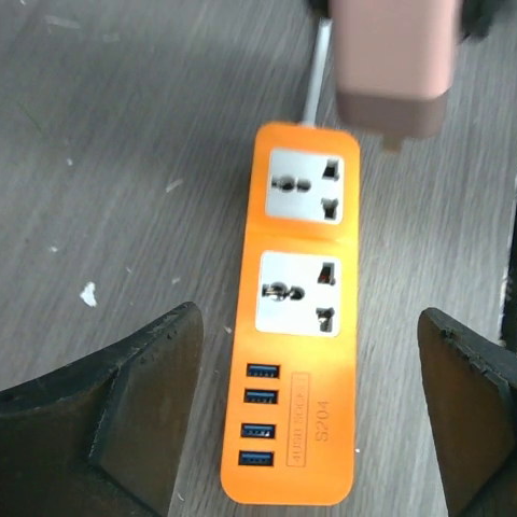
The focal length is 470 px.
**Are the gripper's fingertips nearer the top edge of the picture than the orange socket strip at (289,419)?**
Yes.

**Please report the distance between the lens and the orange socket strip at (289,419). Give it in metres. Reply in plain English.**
It's about 0.173m away.

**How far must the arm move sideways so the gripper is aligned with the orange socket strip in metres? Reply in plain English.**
Should be 0.008m to the left.

